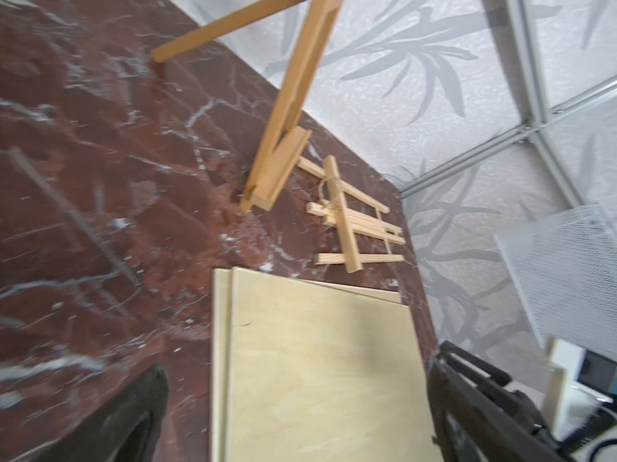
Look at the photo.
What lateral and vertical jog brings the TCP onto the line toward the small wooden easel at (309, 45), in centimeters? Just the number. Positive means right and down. [1.3, -12.3]
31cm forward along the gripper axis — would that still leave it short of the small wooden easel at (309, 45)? No
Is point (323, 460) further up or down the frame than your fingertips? Down
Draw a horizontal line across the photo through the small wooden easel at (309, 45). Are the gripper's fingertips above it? No
